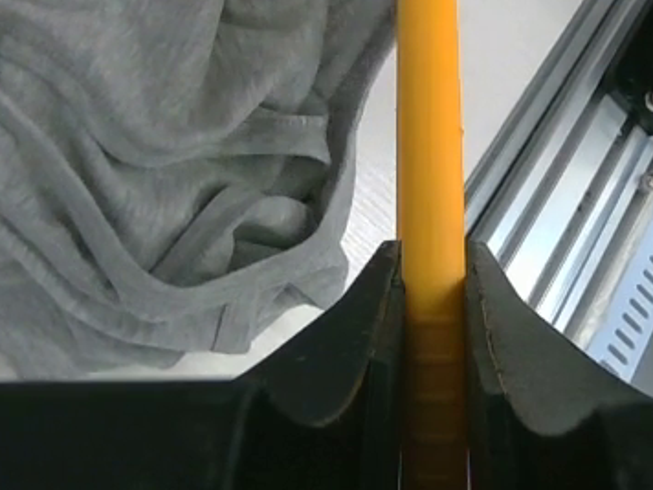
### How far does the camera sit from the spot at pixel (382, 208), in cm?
It's roughly 37.2 cm from the lens.

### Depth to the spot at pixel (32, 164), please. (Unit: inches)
The depth is 9.5 in.

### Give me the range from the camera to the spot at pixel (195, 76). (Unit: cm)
Approximately 25.7 cm.

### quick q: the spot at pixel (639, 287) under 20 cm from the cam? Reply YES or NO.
NO

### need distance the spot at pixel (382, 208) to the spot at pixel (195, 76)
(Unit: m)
Close to 0.143 m.

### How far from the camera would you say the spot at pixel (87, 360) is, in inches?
Approximately 11.9 in.

